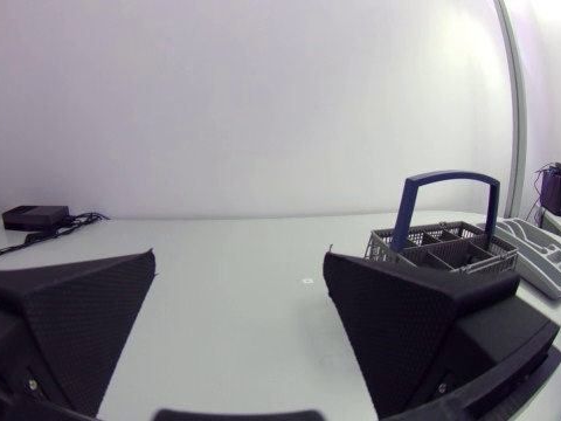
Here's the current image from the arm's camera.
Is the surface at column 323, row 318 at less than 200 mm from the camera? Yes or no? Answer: No.
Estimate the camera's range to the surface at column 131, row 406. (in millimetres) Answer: 182 mm.
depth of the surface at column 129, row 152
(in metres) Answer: 0.688 m.
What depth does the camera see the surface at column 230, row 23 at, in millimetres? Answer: 642 mm.
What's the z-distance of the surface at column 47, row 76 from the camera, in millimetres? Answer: 540 mm.
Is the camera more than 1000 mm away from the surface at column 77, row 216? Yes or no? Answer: No.
